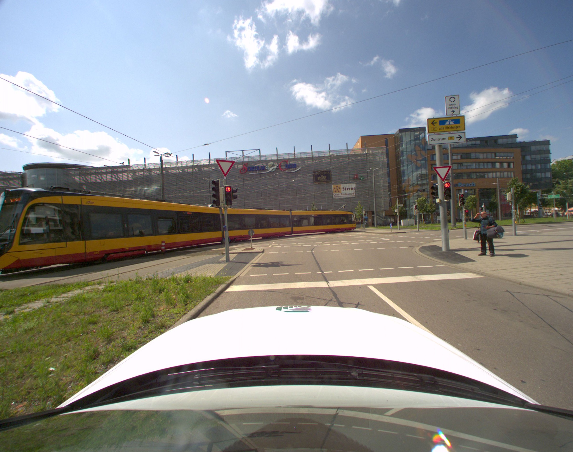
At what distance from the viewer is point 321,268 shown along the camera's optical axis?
24.5 feet

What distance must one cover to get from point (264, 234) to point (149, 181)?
2434 inches

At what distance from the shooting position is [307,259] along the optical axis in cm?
915

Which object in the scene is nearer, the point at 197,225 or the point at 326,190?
the point at 197,225

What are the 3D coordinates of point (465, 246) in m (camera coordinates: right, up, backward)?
(9.11, -1.10, -11.17)

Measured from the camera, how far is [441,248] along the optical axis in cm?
1064

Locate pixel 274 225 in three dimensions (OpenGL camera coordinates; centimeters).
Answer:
(-195, -7, -2552)

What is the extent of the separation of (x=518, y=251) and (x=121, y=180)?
3436 inches

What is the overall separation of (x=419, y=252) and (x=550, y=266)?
4.48 meters

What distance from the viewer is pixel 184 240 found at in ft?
49.8

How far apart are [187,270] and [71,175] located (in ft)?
314

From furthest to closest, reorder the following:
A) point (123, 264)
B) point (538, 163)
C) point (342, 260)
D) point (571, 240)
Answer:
point (538, 163) → point (571, 240) → point (123, 264) → point (342, 260)

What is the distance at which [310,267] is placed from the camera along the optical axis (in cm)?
752

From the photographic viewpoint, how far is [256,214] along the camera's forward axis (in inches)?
910

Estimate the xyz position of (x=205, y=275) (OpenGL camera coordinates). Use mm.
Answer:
(-2317, -1374, -5827)

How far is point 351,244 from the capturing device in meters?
14.7

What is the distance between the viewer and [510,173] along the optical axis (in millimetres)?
72999

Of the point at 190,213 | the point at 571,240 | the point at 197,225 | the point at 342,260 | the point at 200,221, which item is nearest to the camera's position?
the point at 342,260

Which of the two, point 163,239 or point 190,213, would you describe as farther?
point 190,213

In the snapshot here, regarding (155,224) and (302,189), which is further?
(302,189)

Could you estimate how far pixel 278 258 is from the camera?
9.62 m

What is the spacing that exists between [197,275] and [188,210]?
10.8 meters

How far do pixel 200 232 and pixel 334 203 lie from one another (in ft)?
171
